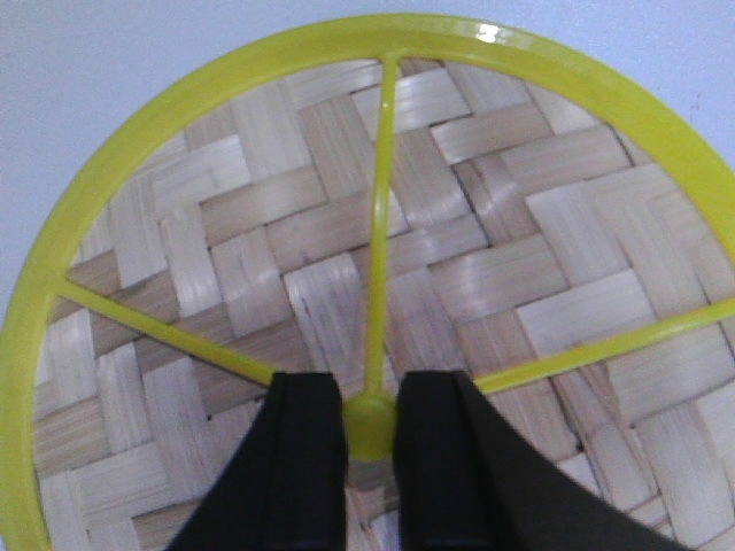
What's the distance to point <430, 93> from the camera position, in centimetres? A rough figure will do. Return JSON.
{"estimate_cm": 16}
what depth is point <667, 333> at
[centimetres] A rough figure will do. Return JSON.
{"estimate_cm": 14}
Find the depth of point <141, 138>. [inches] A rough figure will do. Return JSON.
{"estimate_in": 7}
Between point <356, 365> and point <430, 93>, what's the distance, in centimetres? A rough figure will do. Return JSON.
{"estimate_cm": 8}
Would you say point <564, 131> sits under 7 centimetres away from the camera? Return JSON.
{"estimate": false}
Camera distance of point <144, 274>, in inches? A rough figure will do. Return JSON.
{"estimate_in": 6}
